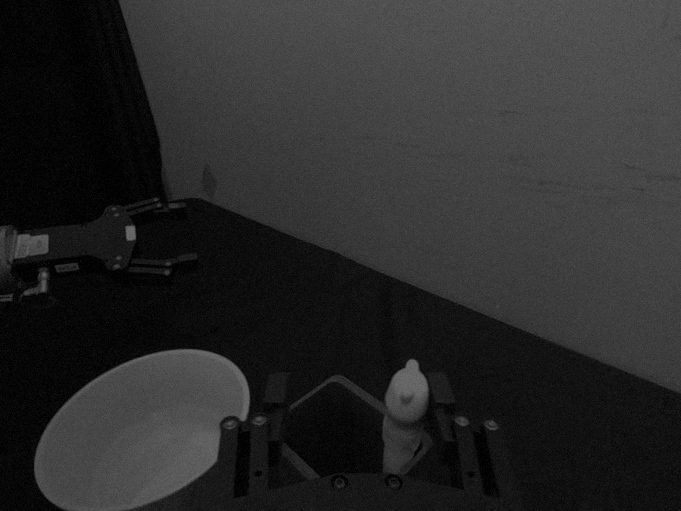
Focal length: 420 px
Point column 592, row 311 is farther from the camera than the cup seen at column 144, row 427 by 0.072 m.
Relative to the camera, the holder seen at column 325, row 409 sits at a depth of 0.223 m.
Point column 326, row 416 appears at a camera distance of 0.225 m.
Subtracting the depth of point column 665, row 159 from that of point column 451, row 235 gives 0.164 m.
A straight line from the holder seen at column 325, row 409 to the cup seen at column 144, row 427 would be 0.181 m long.
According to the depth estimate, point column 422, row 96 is 0.438 m from the camera.
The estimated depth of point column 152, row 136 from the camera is 0.939 m.
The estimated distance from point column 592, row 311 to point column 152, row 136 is 0.913 m.
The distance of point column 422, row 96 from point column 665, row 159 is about 0.223 m.
